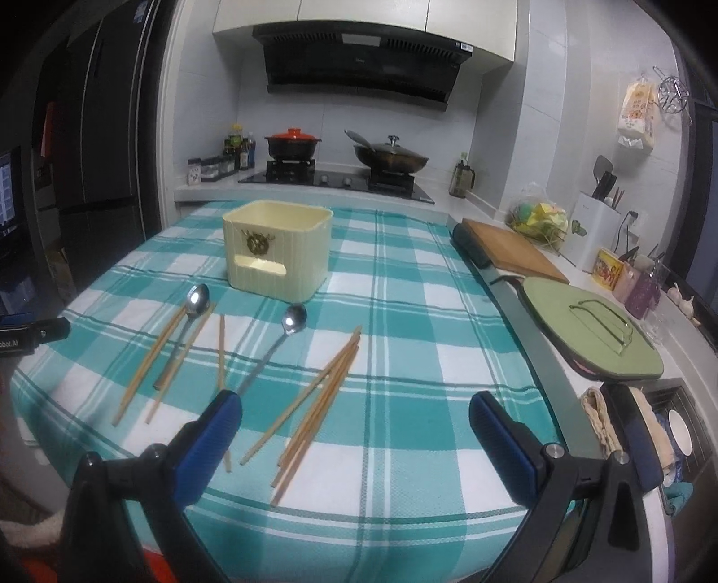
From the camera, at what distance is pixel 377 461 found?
0.779ft

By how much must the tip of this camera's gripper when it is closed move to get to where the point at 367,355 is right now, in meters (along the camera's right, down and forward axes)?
(0.017, 0.023, 0.228)

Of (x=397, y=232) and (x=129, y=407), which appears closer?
(x=129, y=407)

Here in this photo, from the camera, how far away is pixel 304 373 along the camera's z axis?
1.051 ft

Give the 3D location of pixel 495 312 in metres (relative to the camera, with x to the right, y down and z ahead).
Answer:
(0.272, 0.005, 0.483)

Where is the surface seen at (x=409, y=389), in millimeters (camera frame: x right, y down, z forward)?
(67, 95, 320)

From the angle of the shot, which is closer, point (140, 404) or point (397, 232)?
point (140, 404)

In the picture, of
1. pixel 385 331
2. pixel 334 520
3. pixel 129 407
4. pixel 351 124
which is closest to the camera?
pixel 334 520

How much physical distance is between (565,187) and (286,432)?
1.102m

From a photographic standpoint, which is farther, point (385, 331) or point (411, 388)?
point (385, 331)

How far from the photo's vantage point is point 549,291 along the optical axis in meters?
0.429

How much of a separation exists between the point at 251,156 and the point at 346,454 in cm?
144.2

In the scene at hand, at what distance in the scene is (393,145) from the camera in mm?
989

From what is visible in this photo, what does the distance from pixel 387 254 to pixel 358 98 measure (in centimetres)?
102.7

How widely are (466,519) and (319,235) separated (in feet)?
1.329

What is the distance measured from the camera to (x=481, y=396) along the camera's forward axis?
0.103 m

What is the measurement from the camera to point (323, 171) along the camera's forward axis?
123.1cm

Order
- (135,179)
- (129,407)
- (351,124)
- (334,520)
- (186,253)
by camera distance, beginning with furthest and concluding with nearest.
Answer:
(351,124) > (135,179) > (186,253) > (129,407) > (334,520)

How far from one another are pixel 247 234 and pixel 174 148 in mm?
792

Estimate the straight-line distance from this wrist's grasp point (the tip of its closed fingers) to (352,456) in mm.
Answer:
152

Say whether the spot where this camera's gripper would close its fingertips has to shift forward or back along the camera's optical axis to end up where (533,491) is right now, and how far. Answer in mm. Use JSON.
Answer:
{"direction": "back", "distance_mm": 75}

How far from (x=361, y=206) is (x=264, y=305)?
58.0 centimetres

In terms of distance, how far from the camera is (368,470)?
22.9cm

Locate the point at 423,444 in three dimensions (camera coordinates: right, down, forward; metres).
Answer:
(0.072, 0.140, 0.257)

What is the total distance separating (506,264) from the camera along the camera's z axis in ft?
1.639

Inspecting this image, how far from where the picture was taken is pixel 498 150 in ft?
2.889

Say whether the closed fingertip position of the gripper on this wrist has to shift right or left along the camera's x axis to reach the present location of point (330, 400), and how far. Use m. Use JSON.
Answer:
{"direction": "left", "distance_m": 0.027}
